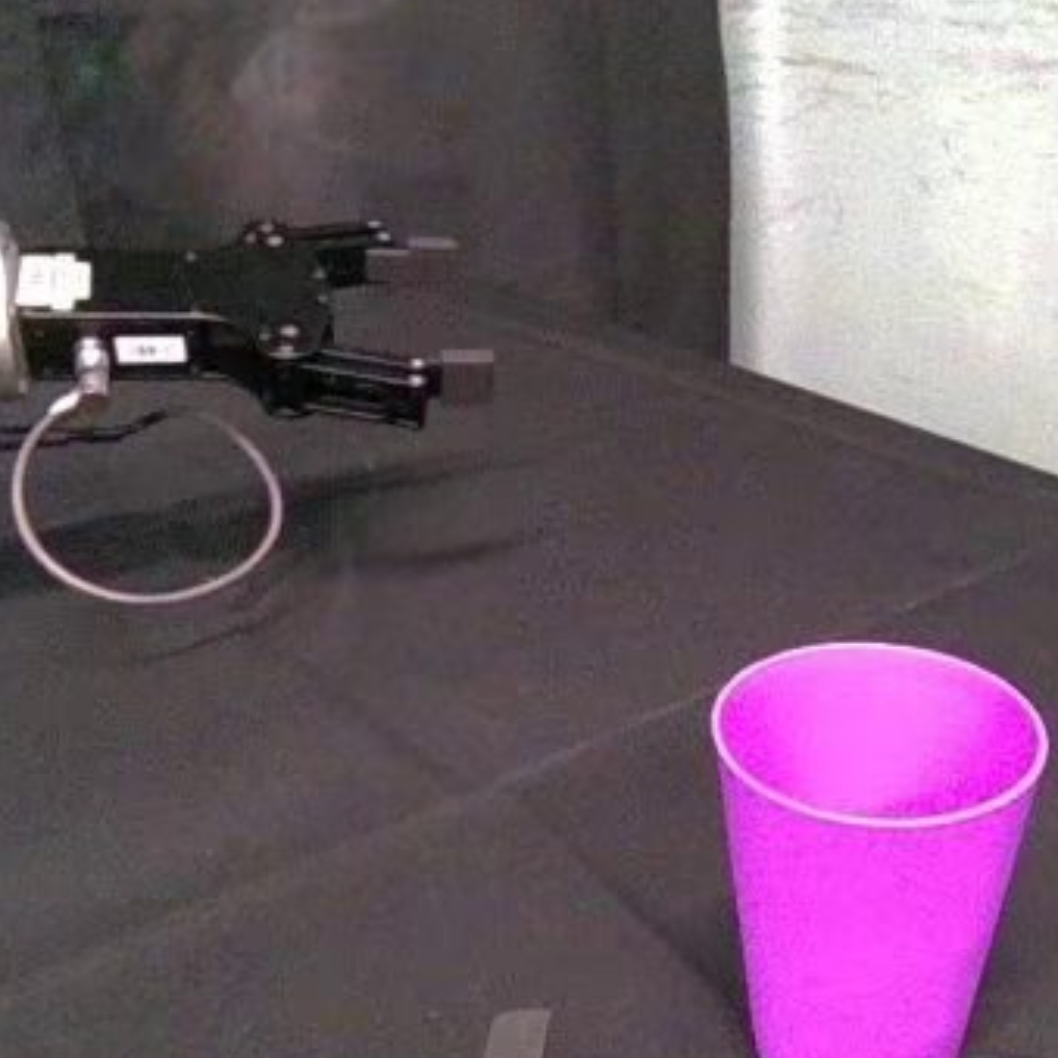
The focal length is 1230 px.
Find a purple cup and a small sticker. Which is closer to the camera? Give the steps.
Purple cup: at (881, 766), depth: about 26.8 cm
Small sticker: at (132, 351), depth: about 40.0 cm
Depths: 26.8 < 40.0
Answer: purple cup
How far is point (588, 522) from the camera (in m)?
0.53
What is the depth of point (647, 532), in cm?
51.8
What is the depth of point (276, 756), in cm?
36.8
